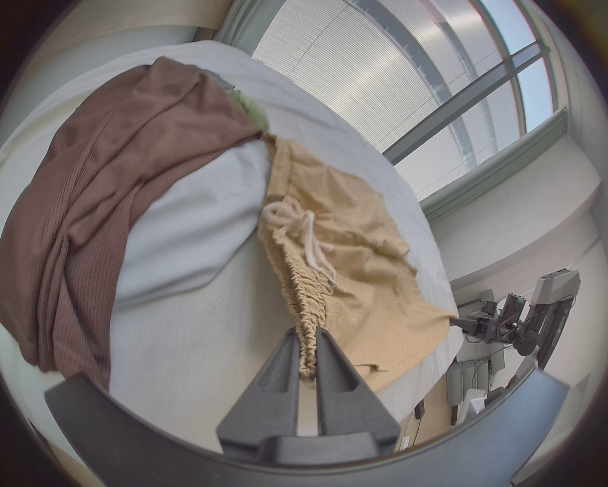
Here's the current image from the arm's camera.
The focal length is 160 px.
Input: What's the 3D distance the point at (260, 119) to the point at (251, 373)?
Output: The Euclidean distance from the point at (260, 119) to the point at (251, 373) measures 35.0cm.
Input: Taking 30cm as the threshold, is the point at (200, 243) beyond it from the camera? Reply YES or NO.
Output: NO.
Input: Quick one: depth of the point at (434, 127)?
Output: In this image, the depth of the point at (434, 127) is roughly 92.4cm.
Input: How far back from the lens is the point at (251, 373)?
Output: Seen from the camera, the point at (251, 373) lies at a depth of 12.3cm.
